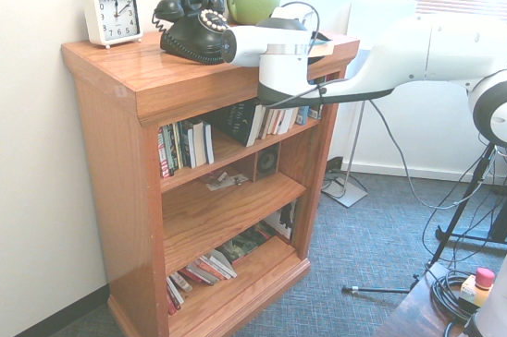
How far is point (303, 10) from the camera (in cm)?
83.0
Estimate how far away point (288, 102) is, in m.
0.722
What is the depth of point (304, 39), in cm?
71.1
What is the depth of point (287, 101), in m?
0.722
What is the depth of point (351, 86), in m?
0.664
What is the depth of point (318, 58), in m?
0.979
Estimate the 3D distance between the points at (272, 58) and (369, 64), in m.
0.176
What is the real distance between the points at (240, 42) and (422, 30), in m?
0.316
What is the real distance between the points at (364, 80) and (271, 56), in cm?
17.7
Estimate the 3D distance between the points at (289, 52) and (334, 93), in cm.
11.5
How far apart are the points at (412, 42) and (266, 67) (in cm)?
25.4
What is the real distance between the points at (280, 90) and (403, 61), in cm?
21.8
